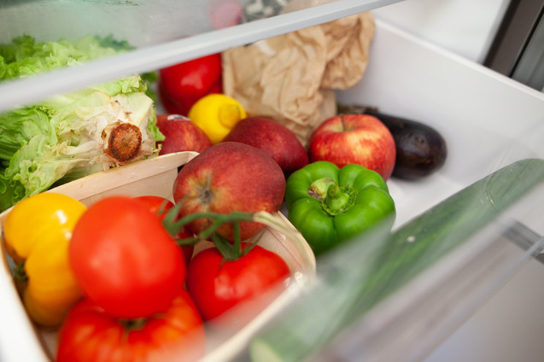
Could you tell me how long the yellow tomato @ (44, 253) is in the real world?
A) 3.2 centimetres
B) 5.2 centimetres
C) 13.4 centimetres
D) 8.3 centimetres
D
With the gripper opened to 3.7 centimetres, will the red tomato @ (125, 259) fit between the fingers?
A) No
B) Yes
A
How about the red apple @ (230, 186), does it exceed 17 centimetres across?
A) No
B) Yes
A
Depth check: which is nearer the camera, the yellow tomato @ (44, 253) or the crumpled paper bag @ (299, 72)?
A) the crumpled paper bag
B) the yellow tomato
B
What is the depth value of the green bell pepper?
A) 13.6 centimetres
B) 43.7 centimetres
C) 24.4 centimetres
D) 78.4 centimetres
B
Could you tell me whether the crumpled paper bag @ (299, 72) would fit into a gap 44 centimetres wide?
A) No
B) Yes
B
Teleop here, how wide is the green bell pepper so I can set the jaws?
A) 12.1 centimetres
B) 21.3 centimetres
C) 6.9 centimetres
C
